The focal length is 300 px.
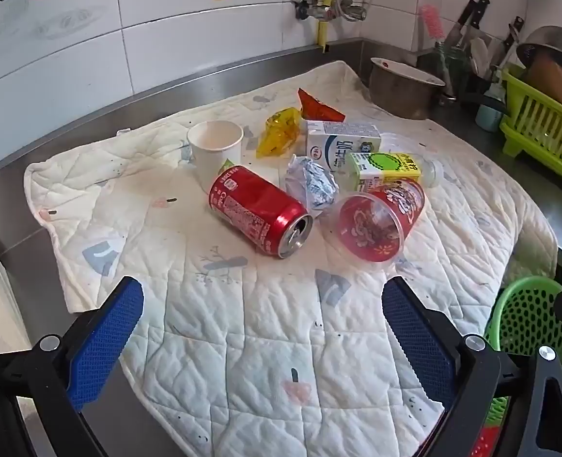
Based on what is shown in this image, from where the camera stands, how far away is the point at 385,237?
310 millimetres

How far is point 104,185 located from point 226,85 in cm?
26.8

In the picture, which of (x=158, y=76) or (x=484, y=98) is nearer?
(x=158, y=76)

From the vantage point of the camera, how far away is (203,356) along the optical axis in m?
0.25

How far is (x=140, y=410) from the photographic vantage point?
21.0 cm

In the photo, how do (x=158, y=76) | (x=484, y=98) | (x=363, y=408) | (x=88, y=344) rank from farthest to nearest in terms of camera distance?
1. (x=484, y=98)
2. (x=158, y=76)
3. (x=363, y=408)
4. (x=88, y=344)

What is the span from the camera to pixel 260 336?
0.27 meters

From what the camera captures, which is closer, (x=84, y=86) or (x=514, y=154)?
(x=84, y=86)

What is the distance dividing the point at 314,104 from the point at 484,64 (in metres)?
0.59

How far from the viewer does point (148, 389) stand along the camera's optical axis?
22.0cm

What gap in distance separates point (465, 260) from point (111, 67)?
0.55 m

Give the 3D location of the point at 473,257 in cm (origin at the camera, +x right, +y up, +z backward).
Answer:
(25.3, -4.5, -33.4)

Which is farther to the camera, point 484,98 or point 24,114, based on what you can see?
point 484,98

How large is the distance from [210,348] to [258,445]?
0.334 ft

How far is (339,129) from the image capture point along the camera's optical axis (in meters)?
0.41

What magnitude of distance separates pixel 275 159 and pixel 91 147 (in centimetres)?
27.9

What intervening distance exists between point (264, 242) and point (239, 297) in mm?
62

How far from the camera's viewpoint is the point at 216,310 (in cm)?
28.5

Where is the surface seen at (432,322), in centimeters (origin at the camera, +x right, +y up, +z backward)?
(4.8, -3.0, -8.3)

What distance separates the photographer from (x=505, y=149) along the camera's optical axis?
54.0cm

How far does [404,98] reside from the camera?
1.826ft

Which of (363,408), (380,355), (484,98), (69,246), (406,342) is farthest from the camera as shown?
(484,98)

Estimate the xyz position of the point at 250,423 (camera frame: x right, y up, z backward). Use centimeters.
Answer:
(-2.3, -16.5, -21.1)
